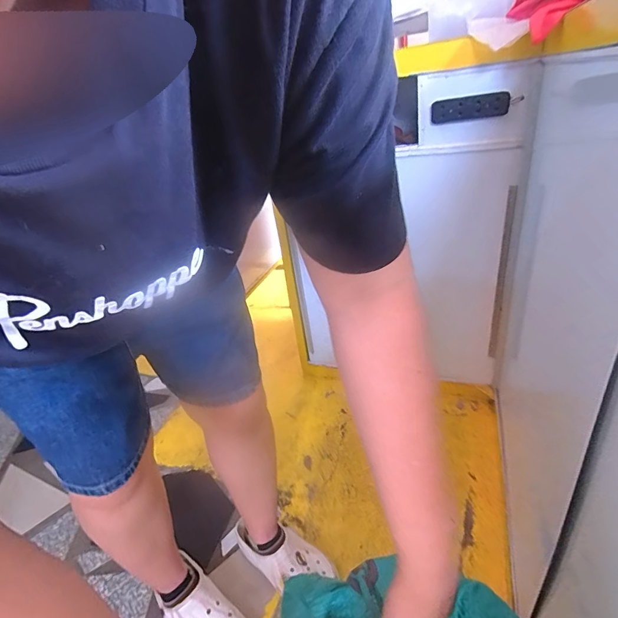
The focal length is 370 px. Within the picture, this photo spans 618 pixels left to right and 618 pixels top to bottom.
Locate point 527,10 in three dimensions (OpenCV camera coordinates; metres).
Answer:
(0.402, -0.549, 0.688)

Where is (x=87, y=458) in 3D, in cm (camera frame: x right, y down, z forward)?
(-27.7, 18.7, 46.9)

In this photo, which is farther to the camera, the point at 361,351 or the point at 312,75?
the point at 361,351

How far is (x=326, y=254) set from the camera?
292 mm

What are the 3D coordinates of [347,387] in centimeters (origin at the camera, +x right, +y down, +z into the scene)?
(3.5, 7.2, 34.2)

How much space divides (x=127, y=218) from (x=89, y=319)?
0.344 feet

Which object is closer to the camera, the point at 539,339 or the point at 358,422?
the point at 358,422

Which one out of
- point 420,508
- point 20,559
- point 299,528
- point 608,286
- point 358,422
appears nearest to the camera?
point 20,559

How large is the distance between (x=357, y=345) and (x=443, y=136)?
667 millimetres

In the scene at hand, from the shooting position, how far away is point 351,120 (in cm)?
22.0

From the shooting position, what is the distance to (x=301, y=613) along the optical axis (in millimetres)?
308

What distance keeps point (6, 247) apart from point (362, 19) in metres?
0.21

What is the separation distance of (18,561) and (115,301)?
159 millimetres

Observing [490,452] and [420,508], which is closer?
[420,508]

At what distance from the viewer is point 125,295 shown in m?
0.25

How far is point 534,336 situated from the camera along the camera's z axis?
90.8 centimetres

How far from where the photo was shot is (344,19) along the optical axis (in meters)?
0.18

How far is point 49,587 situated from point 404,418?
9.80 inches

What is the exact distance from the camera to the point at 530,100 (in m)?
0.70

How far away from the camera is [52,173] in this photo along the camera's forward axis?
0.16 m

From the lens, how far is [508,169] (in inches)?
31.35

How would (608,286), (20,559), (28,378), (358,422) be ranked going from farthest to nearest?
1. (608,286)
2. (28,378)
3. (358,422)
4. (20,559)

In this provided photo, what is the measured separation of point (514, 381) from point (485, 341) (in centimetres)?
13.1
